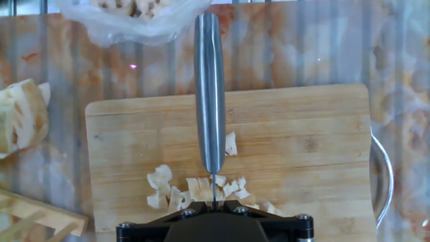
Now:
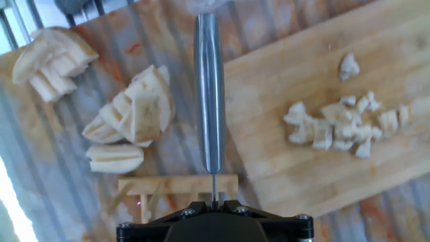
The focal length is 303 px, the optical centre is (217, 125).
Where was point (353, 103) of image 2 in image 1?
[220, 183]
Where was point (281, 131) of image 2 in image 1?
[142, 188]
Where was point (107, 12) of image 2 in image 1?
[18, 14]
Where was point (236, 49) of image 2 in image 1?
[130, 90]
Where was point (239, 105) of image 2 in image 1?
[109, 146]
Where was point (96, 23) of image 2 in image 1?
[4, 21]
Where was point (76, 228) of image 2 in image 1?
out of view
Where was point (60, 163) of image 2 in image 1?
out of view
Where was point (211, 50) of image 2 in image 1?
moved
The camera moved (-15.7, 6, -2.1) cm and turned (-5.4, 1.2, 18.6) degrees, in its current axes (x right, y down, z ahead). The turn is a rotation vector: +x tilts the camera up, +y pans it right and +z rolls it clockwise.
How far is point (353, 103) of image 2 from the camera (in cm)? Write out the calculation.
Match in image 1: (220, 183)
Lens distortion: small
With the camera's turn undone = (220, 183) rotated by (5.4, -1.2, -18.6) degrees = (227, 151)
Parallax in x = 227 − 353 = -126 px
Pixels from centre = 227 − 217 = 10 px
Depth = (focal length × move right − pixels from centre × move ahead) / parallax = (303 × (-15.7) − 10 × (-2.1)) / (-126) = (-4757.1 − (-21)) / (-126) = -4736.1 / (-126) = 37.6 cm
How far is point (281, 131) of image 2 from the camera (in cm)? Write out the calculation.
Match in image 1: (142, 188)
Lens distortion: small
With the camera's turn undone = (142, 188) rotated by (5.4, -1.2, -18.6) degrees = (156, 181)
Parallax in x = 156 − 281 = -125 px
Pixels from centre = 156 − 217 = -61 px
Depth = (focal length × move right − pixels from centre × move ahead) / parallax = (303 × (-15.7) − (-61) × (-2.1)) / (-125) = (-4757.1 − 128.1) / (-125) = -4885.2 / (-125) = 39.1 cm
